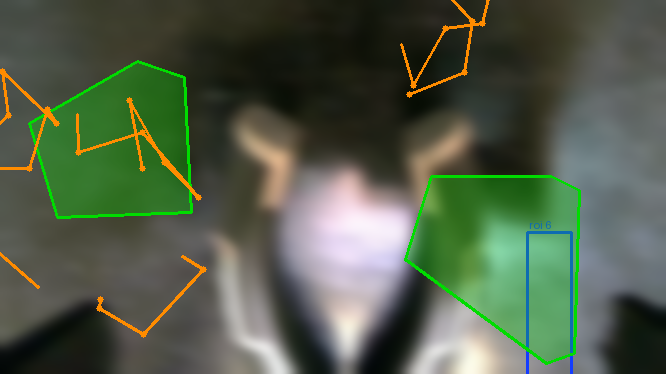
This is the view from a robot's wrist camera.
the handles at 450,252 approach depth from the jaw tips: 11 mm
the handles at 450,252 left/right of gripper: right
